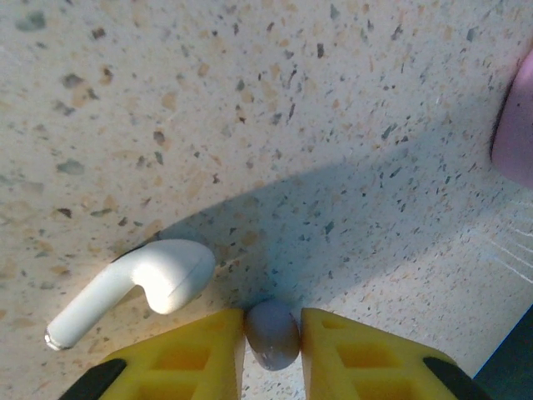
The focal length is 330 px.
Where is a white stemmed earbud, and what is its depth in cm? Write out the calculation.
Position in the image: (136, 281)
Endpoints: (60, 312), (214, 259)
Size in the image = √((214 - 60)² + (312 - 259)²) = 163 px
True size ≈ 3.0 cm
Distance from the camera = focal length · true size / size in the image = 330 · 3.0 / 163 = 6.1 cm
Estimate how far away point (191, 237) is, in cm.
7.1
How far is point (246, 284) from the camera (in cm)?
8.8
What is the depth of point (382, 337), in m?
0.07
